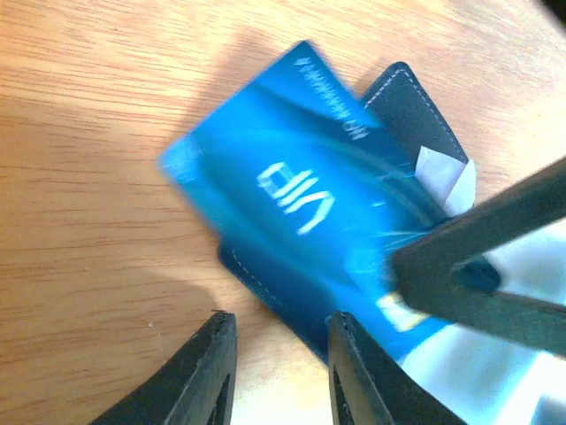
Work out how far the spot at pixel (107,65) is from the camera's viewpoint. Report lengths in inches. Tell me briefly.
3.5 inches, roughly.

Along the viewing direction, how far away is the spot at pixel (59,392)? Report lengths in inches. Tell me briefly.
It's 3.1 inches away.

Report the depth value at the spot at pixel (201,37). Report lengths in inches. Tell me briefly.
4.1 inches or so.

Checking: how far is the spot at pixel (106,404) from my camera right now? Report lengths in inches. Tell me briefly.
Roughly 3.2 inches.

